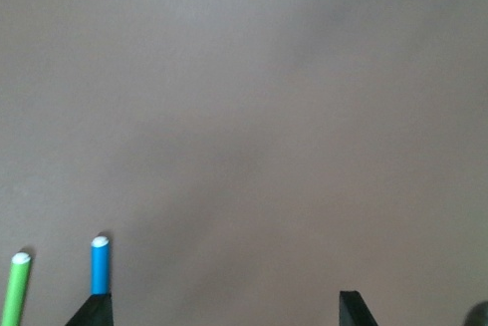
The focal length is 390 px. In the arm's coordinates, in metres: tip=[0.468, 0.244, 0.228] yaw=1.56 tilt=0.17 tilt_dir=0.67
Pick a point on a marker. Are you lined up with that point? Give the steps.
Marker: pixel (20, 268)
Spot straight below the gripper: (212, 161)
Offset right in the image ≈ -0.190 m
Offset up in the image ≈ -0.094 m
Image right, in the arm's axes = (cos(yaw), sin(yaw)) = (cos(1.56), sin(1.56)) = (0.011, 1.000)
Image up, in the arm's axes = (-sin(yaw), cos(yaw)) = (-1.000, 0.011)
Move = offset right × image right + offset up × image up = -0.190 × (0.011, 1.000) + (-0.094) × (-1.000, 0.011) = (0.092, -0.191) m
New position = tip + move = (0.468, 0.244) + (0.092, -0.191) = (0.560, 0.053) m
Length of the move = √(0.092² + (-0.191)²) = 0.212 m
Lined up (within 0.02 m)? 0.212 ≥ 0.02, so no
